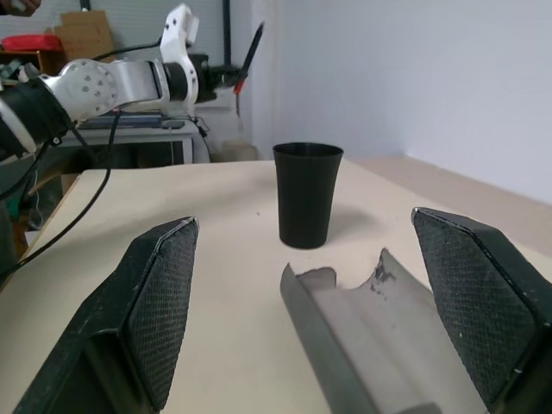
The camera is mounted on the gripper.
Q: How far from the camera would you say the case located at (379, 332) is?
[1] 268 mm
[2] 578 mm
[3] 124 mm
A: [1]
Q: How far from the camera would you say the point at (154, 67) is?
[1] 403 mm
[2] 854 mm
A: [1]
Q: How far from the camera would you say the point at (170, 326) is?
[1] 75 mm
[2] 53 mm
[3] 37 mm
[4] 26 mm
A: [1]
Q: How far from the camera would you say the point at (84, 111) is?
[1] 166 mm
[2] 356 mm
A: [2]
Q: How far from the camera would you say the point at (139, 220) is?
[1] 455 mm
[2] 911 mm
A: [1]
